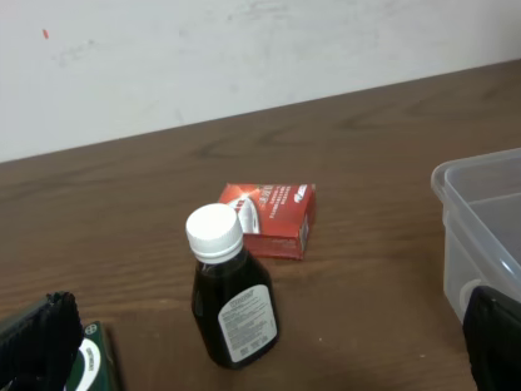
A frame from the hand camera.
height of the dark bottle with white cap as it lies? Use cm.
11.0

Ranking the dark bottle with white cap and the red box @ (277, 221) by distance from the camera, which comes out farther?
red box

